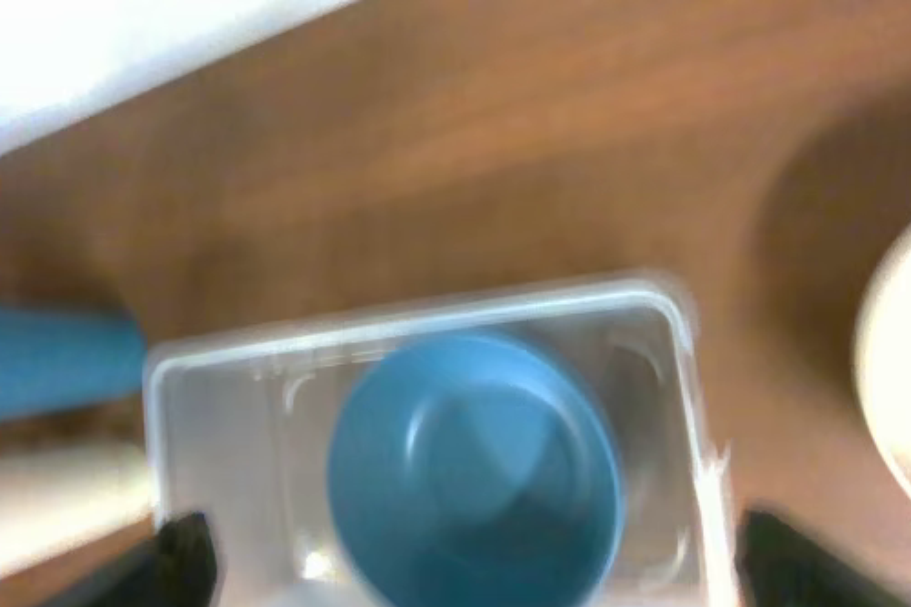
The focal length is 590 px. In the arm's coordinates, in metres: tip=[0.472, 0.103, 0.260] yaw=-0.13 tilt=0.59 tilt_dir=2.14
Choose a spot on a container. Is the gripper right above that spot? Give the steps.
Container: pixel (246, 389)
Where the gripper would land: (647, 393)
Offset right in the image ≈ -0.271 m
Offset up in the image ≈ -0.008 m
Image right, in the arm's axes = (cos(yaw), sin(yaw)) = (cos(-0.13), sin(-0.13)) = (0.992, -0.130)
Image up, in the arm's axes = (-sin(yaw), cos(yaw)) = (0.130, 0.992)
Move = offset right × image right + offset up × image up = -0.271 × (0.992, -0.130) + (-0.008) × (0.130, 0.992) = (-0.270, 0.027) m
New position = tip + move = (0.472, 0.103) + (-0.270, 0.027) = (0.202, 0.130) m
Distance to move = √((-0.270)² + 0.027²) = 0.271 m
Lined up (within 0.02 m)? 0.271 ≥ 0.02, so no
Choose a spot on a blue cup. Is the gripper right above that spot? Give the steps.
Blue cup: pixel (474, 483)
Where the gripper would land: (647, 393)
Offset right in the image ≈ -0.100 m
Offset up in the image ≈ -0.059 m
Image right, in the arm's axes = (cos(yaw), sin(yaw)) = (cos(-0.13), sin(-0.13)) = (0.992, -0.130)
Image up, in the arm's axes = (-sin(yaw), cos(yaw)) = (0.130, 0.992)
Move = offset right × image right + offset up × image up = -0.100 × (0.992, -0.130) + (-0.059) × (0.130, 0.992) = (-0.107, -0.046) m
New position = tip + move = (0.472, 0.103) + (-0.107, -0.046) = (0.365, 0.057) m
Distance to move = √((-0.107)² + (-0.046)²) = 0.116 m
Lined up (within 0.02 m)? 0.116 ≥ 0.02, so no
